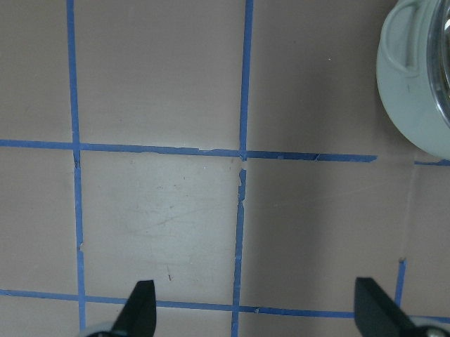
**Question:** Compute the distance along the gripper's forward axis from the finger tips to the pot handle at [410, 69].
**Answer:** 0.192m

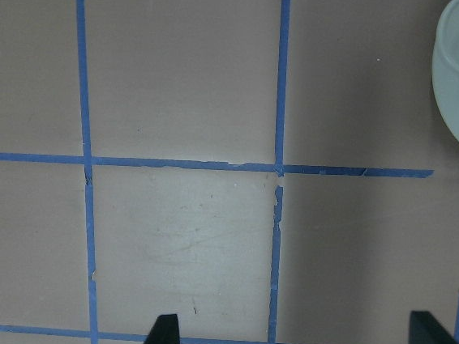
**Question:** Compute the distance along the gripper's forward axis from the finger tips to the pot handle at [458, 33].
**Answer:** 0.199m

